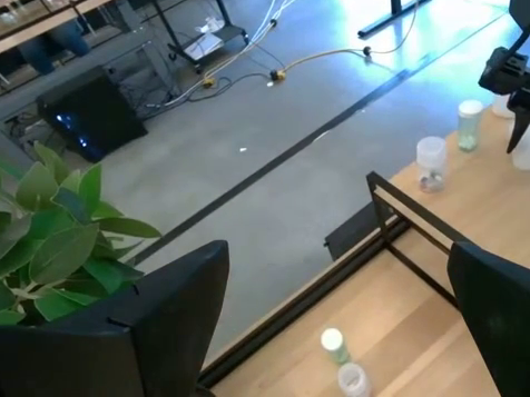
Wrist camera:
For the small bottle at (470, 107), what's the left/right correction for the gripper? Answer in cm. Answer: 18.0 centimeters to the right
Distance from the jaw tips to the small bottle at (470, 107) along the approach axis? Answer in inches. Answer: 13.2 inches
